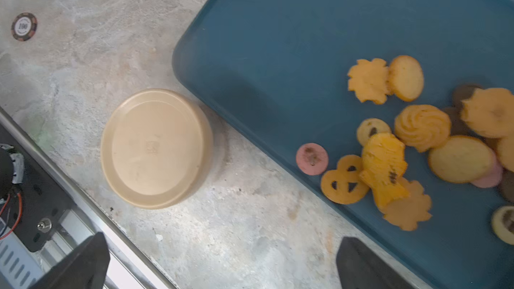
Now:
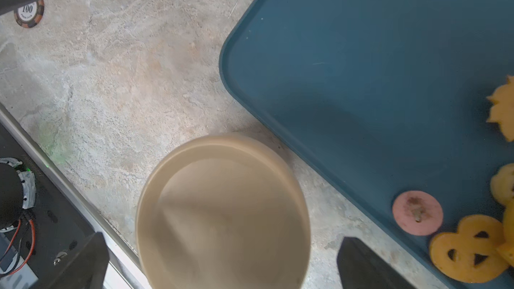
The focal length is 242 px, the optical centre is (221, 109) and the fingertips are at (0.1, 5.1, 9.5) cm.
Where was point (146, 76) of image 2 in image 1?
[118, 74]
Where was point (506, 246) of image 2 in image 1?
[362, 171]
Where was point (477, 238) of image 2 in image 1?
[349, 171]
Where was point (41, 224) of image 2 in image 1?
[27, 196]
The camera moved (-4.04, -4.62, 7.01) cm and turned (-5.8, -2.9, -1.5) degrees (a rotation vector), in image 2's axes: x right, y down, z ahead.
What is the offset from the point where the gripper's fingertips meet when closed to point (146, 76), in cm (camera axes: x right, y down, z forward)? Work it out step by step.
In image 1: (118, 74)
Lens distortion: small
Corrected for the turn = (118, 74) rotated by (5.8, 2.9, 1.5) degrees = (132, 47)
Parallax in y = 47 - 76 = -29 px
Pixels from centre = 47 - 109 = -62 px
Depth = (focal length * move down - pixels from centre * move ahead) / parallax = (242 * (-4.62) - (-62) * 7.01) / (-29) = (-1118.04 - (-434.62)) / (-29) = -683.42 / (-29) = 23.6 cm
Right of the camera ~ -7.3 cm
Down from the camera ~ -3.0 cm
From the fingertips = (right, down, depth) - fingertips = (-7.3, -3.0, 23.6) - (0.1, 5.1, 9.5) = (-7.4, -8.1, 14.1) cm
If I closed now, would that point be between the fingertips? no
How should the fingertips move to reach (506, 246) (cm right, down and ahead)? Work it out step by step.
In image 1: (362, 171)
Lens distortion: small
Corrected for the turn = (362, 171) rotated by (5.8, 2.9, 1.5) degrees = (374, 151)
Parallax in x = 374 - 506 = -132 px
Pixels from centre = 374 - 221 = 153 px
Depth = (focal length * move right - pixels from centre * move ahead) / parallax = (242 * (-4.04) - 153 * 7.01) / (-132) = (-977.68 - 1072.53) / (-132) = -2050.21 / (-132) = 15.5 cm
Right of the camera ~ 18.4 cm
Down from the camera ~ 8.2 cm
From the fingertips = (right, down, depth) - fingertips = (18.4, 8.2, 15.5) - (0.1, 5.1, 9.5) = (18.3, 3.1, 6.0) cm
If I closed now, would that point be between the fingertips? no
